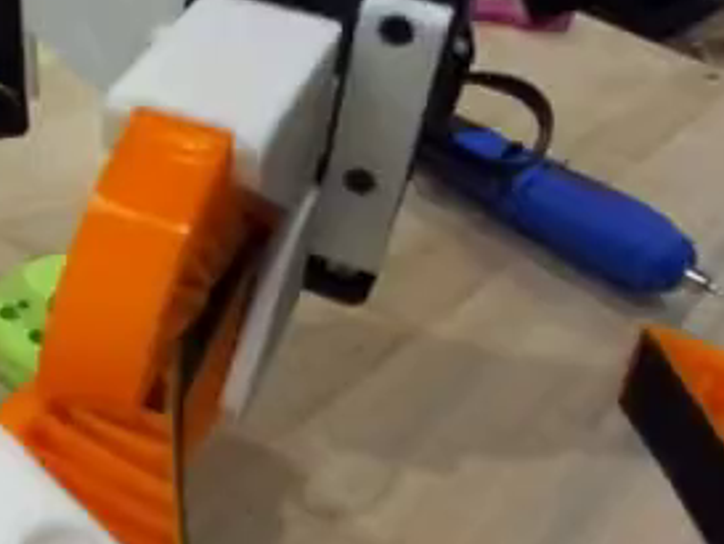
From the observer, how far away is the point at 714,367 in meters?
0.16

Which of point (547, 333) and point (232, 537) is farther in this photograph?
point (547, 333)

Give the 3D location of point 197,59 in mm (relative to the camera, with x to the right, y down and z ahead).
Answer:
(-32, -41, 184)

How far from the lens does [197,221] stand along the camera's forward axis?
14.6 cm

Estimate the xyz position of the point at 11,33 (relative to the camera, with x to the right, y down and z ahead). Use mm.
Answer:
(-116, -80, 310)

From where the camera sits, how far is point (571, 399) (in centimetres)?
48.1

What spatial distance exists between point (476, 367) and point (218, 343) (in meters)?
0.29

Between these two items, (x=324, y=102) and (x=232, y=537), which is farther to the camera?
(x=232, y=537)

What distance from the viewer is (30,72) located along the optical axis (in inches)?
13.27

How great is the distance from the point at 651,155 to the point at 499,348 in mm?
312

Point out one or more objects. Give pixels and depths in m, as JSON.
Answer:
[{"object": "wedge", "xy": [136, 295], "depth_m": 0.137}]

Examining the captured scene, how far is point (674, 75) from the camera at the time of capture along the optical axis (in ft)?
2.99

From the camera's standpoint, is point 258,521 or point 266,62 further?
point 258,521

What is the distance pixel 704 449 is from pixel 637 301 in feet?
1.41

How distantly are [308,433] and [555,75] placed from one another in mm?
518

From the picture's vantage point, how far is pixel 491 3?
3.066ft

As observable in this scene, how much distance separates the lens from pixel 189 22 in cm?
19.7

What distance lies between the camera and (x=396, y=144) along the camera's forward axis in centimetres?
22.4
